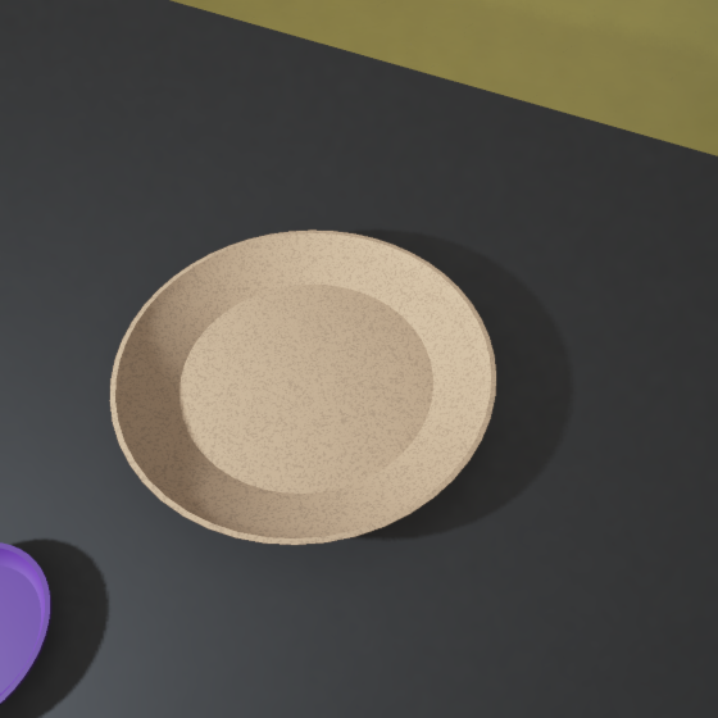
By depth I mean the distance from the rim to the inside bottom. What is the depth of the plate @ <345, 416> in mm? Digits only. 22
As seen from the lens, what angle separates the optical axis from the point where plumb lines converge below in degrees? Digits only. 37
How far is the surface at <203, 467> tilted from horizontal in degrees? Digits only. 27
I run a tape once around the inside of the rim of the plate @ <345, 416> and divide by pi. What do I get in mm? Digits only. 260
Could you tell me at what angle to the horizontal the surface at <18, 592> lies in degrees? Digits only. 0
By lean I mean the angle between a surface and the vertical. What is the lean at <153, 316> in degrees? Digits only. 56
